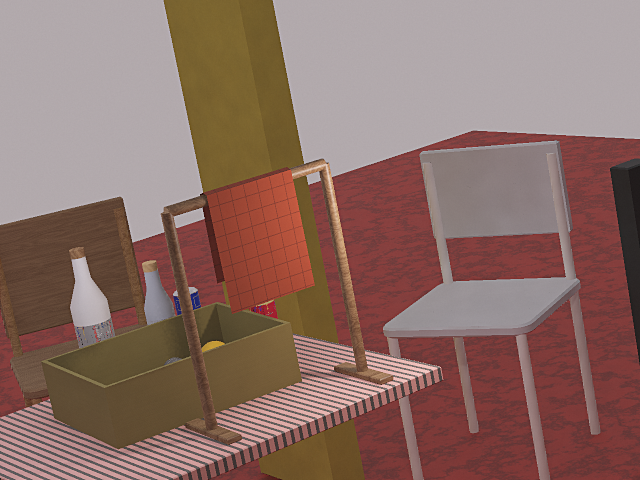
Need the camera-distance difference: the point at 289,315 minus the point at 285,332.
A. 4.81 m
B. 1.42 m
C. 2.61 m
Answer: B. 1.42 m
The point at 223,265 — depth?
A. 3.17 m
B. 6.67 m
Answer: A. 3.17 m
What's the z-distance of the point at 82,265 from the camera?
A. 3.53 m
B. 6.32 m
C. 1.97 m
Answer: A. 3.53 m
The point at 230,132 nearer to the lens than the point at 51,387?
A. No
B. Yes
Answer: A. No
